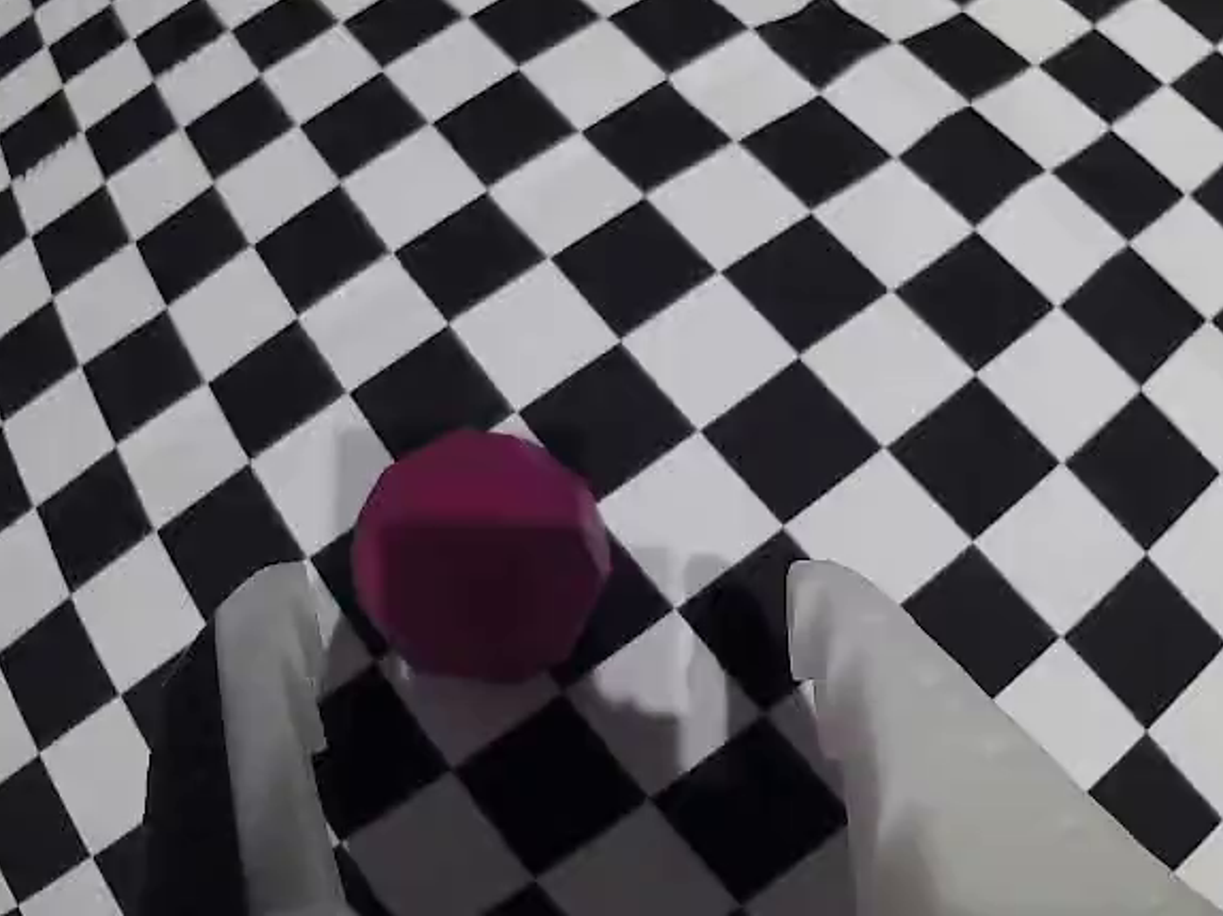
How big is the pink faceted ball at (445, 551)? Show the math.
True size ≈ 3.3 cm
Opposite edges: (354, 541), (608, 570)
Apparent size = √((608 - 354)² + (570 - 541)²) = 256 px
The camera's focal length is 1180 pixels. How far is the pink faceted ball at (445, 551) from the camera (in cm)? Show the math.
Depth = focal length × true size / apparent size = 1180 × 3.3 / 256 = 15.2 cm
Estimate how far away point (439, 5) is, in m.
0.228
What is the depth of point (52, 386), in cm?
18.9
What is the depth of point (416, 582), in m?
0.140
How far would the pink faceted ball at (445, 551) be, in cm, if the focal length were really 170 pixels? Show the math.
Depth = focal length × true size / apparent size = 170 × 3.3 / 256 = 2.2 cm
